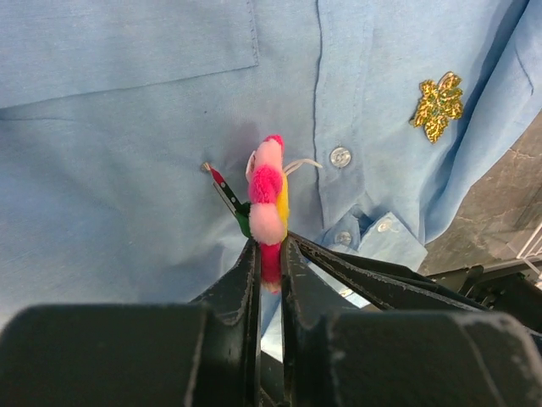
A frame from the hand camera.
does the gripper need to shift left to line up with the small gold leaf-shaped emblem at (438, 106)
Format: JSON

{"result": false}

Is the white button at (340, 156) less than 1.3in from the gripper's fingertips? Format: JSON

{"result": false}

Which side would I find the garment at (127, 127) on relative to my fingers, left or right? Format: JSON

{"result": "left"}

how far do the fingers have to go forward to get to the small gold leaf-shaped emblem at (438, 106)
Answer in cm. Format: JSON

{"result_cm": 9.9}

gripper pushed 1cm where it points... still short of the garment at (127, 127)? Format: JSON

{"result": true}

